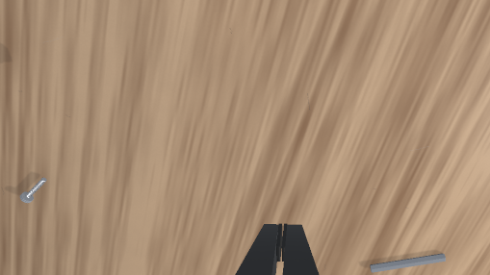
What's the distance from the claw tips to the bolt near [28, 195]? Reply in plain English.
It's 181mm.

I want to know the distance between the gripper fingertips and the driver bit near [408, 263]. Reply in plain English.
Something like 143mm.

